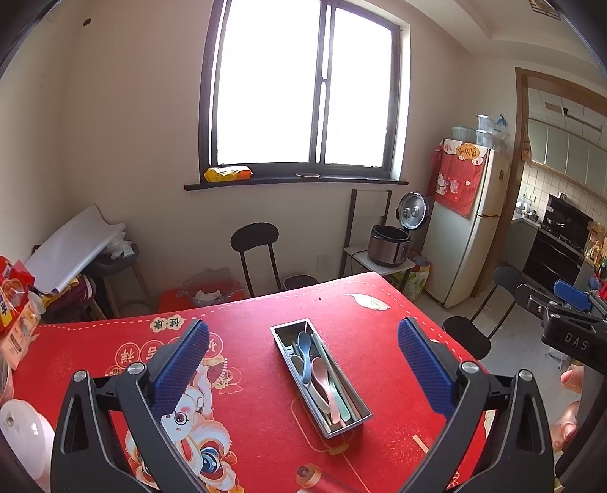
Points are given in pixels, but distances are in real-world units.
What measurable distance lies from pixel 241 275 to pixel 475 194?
172.4 centimetres

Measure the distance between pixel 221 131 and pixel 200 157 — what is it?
0.653 ft

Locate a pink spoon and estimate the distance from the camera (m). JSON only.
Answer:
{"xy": [321, 374], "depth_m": 0.424}

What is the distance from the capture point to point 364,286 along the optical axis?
743 millimetres

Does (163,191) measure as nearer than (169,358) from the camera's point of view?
No

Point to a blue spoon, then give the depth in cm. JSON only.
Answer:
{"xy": [304, 343], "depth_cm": 50.1}

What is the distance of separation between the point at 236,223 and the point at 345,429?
1.149 meters

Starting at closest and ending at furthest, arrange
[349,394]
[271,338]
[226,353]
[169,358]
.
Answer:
[169,358]
[349,394]
[226,353]
[271,338]

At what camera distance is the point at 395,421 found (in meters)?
0.337

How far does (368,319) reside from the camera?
1.978 ft

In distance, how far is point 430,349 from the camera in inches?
3.33

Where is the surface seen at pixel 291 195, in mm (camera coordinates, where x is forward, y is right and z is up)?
(1329, -61, 329)

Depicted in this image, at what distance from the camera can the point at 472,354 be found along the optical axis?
2.586 ft

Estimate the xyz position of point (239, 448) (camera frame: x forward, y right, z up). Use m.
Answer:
(0.284, -0.106, -0.334)

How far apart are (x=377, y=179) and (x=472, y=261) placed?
1032mm

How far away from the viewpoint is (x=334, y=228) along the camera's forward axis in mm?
1571

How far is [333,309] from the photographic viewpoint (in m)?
0.637

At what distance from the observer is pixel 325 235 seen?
1.563 m

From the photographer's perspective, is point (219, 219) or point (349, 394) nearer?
point (349, 394)
